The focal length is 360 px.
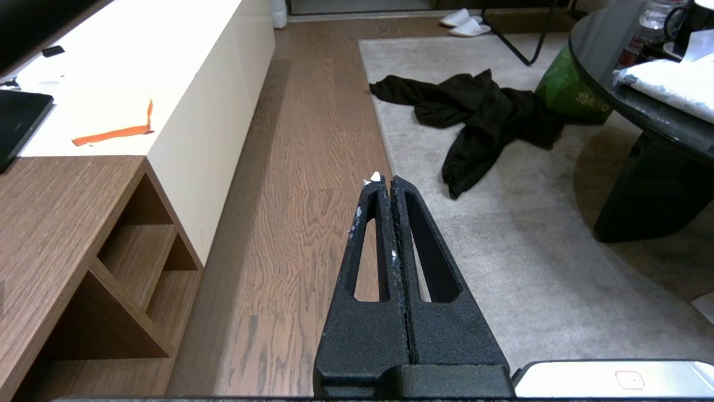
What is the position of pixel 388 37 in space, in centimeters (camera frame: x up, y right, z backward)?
(86.8, 16.9, -185.1)

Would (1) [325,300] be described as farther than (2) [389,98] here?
No

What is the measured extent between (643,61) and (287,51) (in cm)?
144.6

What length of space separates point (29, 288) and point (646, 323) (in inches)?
40.53

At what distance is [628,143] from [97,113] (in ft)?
4.767

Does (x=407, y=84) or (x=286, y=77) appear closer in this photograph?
(x=407, y=84)

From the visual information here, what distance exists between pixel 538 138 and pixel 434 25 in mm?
1093

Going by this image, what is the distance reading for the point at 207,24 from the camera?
0.828 meters

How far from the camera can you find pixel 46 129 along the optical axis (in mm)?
552

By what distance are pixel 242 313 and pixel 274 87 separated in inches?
39.51

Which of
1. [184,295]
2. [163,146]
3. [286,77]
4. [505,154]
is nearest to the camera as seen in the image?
[163,146]

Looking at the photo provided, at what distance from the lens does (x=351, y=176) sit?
109.8 cm

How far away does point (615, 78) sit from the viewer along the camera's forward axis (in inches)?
25.32

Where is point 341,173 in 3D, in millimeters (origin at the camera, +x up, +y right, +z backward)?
(104, -42, -1107)

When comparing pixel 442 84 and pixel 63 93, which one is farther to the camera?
pixel 442 84

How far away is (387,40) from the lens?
1827mm

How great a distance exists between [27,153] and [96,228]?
0.208 meters

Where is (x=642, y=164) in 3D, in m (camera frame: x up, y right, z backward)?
(0.088, 0.575, -0.722)

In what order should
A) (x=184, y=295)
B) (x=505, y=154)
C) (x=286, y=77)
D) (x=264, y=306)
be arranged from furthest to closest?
(x=286, y=77), (x=505, y=154), (x=264, y=306), (x=184, y=295)

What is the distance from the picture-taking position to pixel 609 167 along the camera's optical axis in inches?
43.70

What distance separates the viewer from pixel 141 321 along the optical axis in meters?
0.516

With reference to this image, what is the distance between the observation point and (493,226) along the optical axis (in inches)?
37.39

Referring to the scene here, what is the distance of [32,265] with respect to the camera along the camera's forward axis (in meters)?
0.388
